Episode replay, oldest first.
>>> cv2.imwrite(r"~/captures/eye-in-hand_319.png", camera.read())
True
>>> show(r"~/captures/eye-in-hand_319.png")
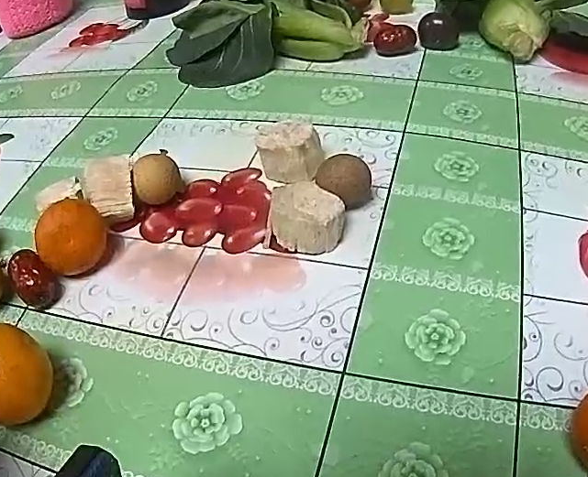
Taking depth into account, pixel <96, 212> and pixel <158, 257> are 3.2 centimeters apart.
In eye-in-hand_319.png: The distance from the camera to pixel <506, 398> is 16.6 centimeters.
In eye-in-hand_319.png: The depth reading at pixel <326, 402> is 17.3 centimeters.
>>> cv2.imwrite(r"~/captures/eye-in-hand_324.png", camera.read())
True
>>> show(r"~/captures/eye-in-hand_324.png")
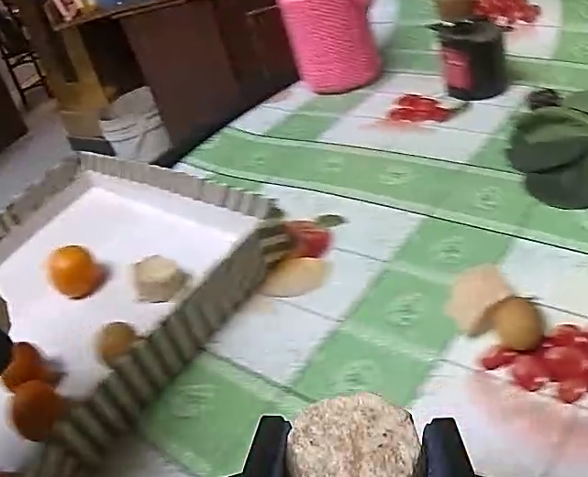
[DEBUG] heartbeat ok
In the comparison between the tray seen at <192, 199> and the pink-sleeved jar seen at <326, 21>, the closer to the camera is the tray.
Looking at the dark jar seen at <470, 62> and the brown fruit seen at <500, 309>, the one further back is the dark jar.
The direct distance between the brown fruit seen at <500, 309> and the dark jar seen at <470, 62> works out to 26.4 centimeters.
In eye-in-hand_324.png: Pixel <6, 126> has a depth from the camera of 352.6 centimeters.
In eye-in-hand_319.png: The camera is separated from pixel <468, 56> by 34.2 centimeters.
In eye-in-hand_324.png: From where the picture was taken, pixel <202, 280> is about 28.4 centimeters away.
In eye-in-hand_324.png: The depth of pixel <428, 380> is 23.9 centimeters.
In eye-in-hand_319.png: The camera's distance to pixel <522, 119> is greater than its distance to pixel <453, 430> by 12.0 centimeters.
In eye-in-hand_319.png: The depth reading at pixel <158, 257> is 22.9 centimeters.
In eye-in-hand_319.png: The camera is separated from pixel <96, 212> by 22.1 centimeters.
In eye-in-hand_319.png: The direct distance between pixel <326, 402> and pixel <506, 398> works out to 5.8 centimeters.
